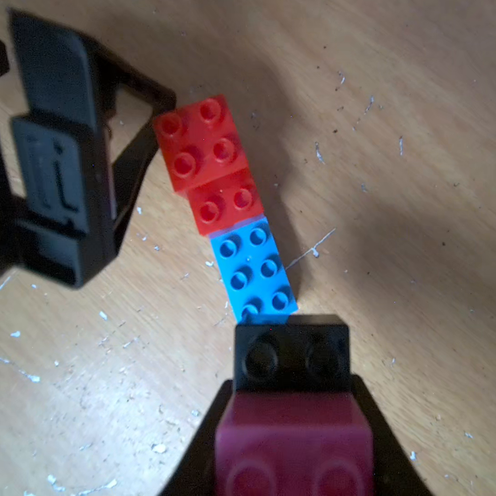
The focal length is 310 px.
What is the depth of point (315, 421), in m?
0.066
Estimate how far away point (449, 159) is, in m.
0.188
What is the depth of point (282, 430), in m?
0.064
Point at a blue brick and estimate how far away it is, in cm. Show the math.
Location: (244, 248)
Endpoints: (225, 285), (283, 265)
Apparent span = √((283 - 225)² + (285 - 265)²) = 61 px
Physical span ≈ 2.9 cm
Depth = focal length × physical span / apparent span = 310 × 2.9 / 61 = 14.7 cm
